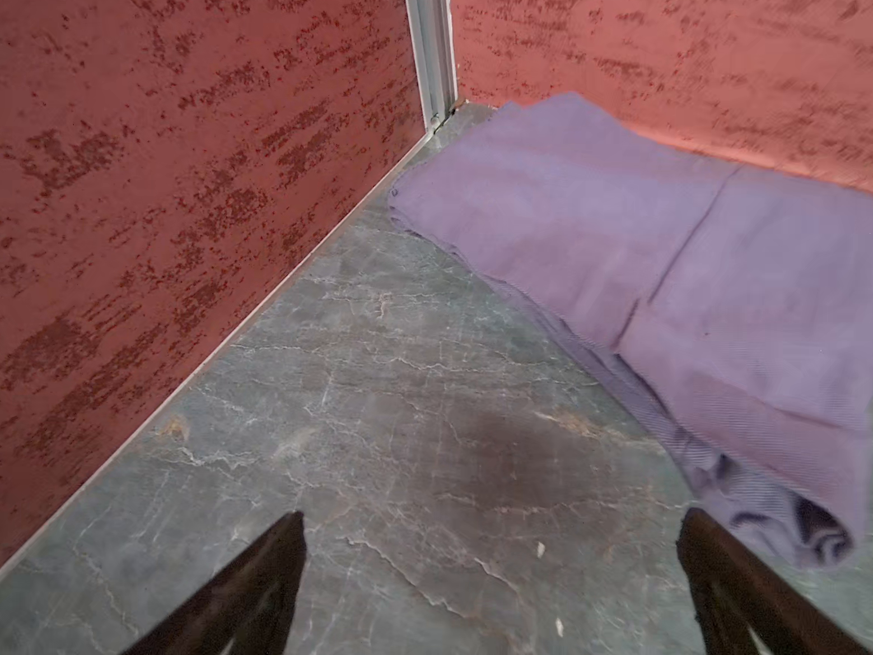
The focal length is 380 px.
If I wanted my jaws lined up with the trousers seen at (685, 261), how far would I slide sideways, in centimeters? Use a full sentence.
The arm's lateral step to align the jaws with the trousers seen at (685, 261) is 14.9 cm right.

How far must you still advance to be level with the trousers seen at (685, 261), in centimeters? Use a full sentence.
The along-axis distance from the fingertips to the trousers seen at (685, 261) works out to 21.4 cm.

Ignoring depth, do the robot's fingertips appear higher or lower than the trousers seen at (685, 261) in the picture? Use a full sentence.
In the picture, the robot's fingertips appear lower than the trousers seen at (685, 261).

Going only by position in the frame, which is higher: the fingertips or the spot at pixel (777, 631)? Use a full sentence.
In the frame, the fingertips appear higher than the spot at pixel (777, 631).

